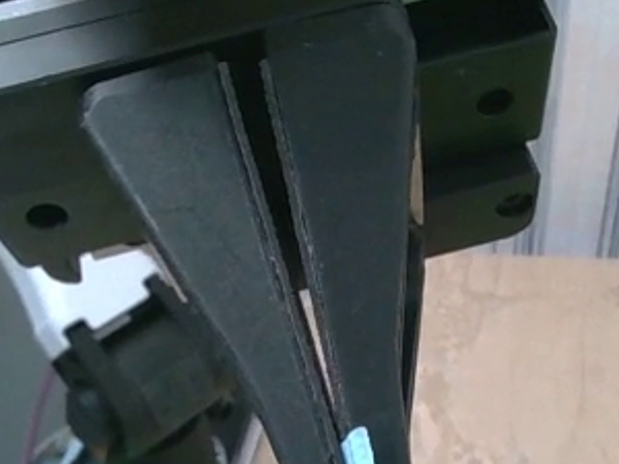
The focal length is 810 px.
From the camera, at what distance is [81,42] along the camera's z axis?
0.118 m

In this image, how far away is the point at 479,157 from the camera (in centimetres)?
15.7

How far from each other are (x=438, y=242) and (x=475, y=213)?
1.0 centimetres

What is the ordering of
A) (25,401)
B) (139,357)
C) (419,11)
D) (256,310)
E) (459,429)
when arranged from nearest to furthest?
1. (256,310)
2. (419,11)
3. (139,357)
4. (459,429)
5. (25,401)

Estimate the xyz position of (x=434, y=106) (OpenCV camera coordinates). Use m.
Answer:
(0.022, -0.022, 0.144)

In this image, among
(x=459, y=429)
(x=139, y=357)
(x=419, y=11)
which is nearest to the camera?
(x=419, y=11)

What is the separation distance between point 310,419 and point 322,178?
3.2cm

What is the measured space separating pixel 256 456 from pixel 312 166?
1.461ft

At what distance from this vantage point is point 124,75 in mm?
116

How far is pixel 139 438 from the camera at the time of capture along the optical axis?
1.359ft

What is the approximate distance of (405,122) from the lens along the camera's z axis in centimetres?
11.1

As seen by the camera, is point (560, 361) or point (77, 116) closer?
point (77, 116)

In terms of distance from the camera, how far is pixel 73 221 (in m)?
0.137

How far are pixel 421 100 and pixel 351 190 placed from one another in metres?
0.041

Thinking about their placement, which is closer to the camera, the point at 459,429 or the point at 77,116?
the point at 77,116

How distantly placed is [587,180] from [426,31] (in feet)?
1.922

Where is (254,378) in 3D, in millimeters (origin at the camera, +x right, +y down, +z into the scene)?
(-7, 19, 104)

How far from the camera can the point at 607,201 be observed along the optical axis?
689mm

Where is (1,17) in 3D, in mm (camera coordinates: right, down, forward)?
(-44, -31, 125)

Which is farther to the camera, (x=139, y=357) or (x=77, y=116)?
(x=139, y=357)

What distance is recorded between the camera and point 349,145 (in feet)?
0.360

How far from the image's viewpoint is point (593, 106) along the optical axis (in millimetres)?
644
